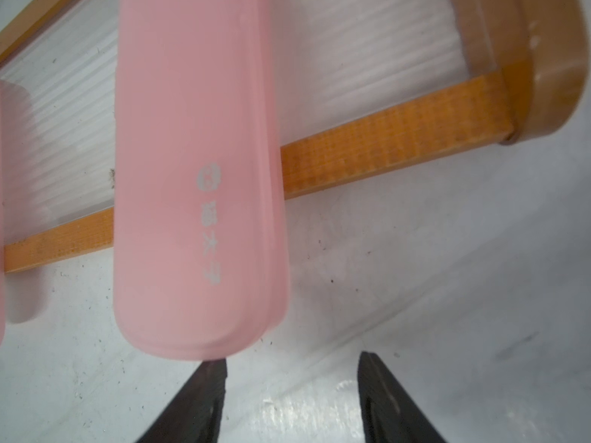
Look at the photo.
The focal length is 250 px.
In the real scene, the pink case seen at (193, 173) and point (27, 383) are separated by 25 centimetres, point to point.
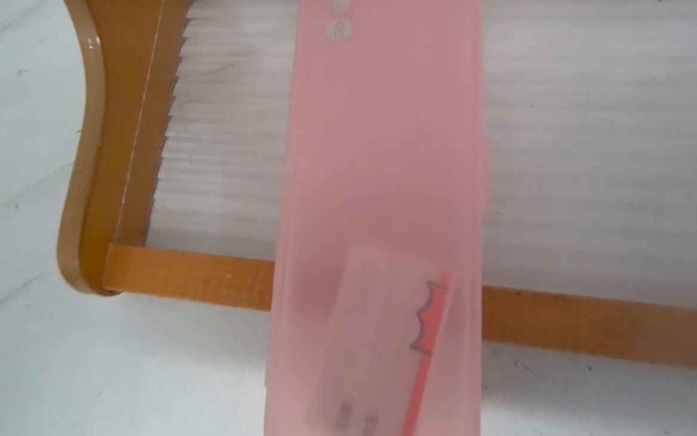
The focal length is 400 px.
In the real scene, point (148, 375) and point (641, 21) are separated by 28 centimetres, point to point.
